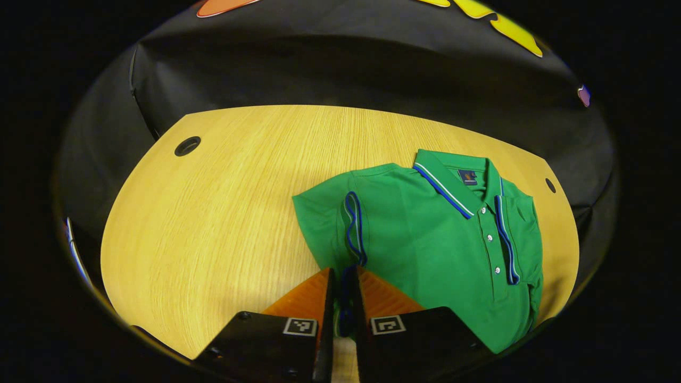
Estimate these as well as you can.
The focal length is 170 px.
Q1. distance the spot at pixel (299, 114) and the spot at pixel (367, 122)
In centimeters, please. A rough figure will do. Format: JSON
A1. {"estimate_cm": 12}

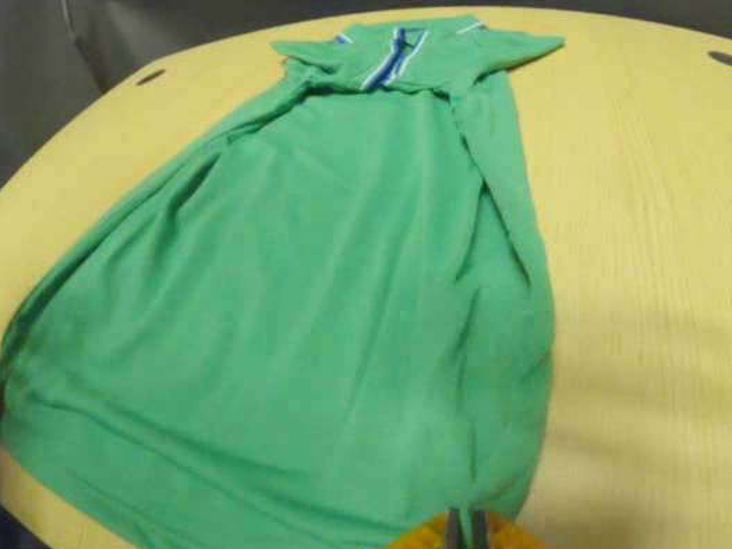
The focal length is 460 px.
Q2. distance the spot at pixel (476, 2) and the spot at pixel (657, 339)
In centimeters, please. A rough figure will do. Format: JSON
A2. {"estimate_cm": 68}

